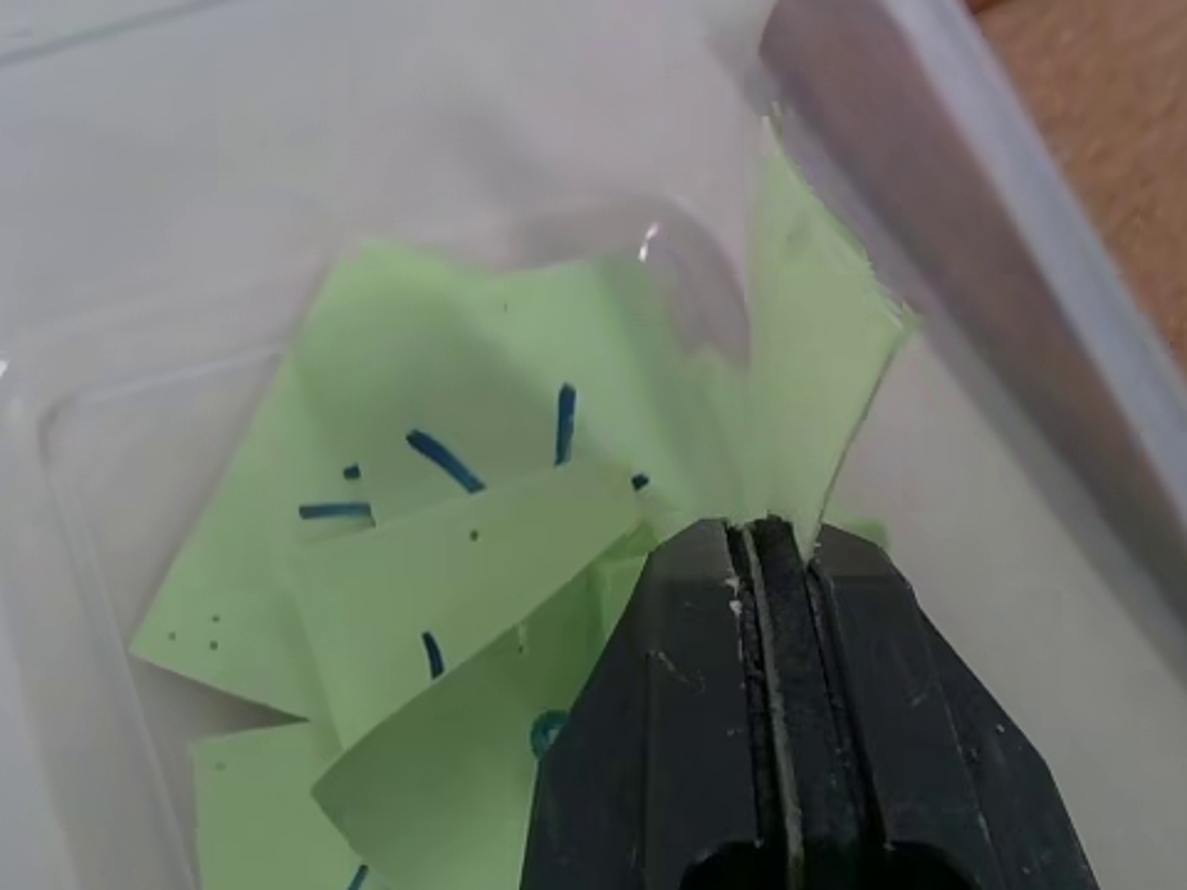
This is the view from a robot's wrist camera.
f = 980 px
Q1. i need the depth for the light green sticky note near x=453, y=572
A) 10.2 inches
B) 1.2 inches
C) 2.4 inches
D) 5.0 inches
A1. D) 5.0 inches

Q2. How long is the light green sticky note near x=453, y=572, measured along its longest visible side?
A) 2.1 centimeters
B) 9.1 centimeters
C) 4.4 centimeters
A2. C) 4.4 centimeters

